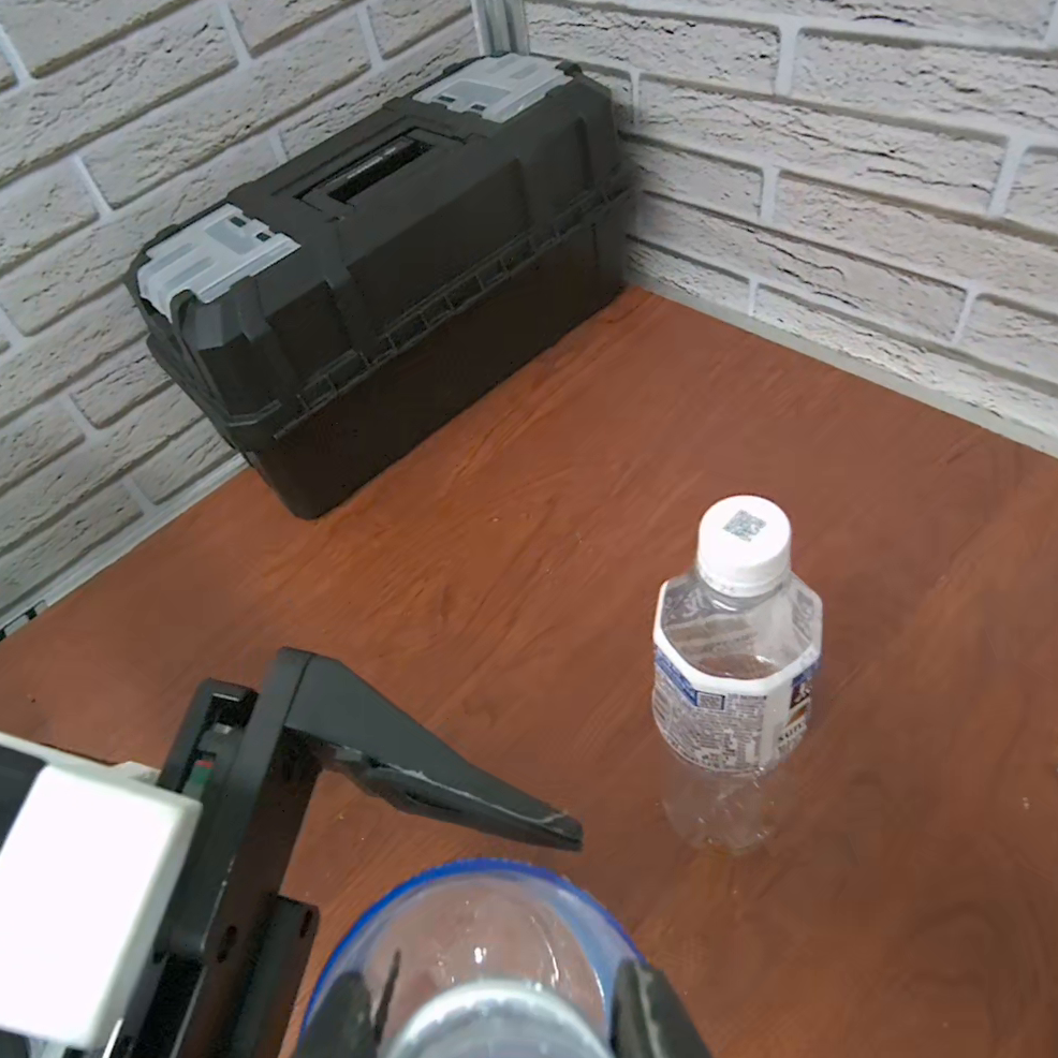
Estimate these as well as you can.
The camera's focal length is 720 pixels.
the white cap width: 3.0cm
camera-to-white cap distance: 24.2cm
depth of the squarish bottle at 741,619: 25.8cm
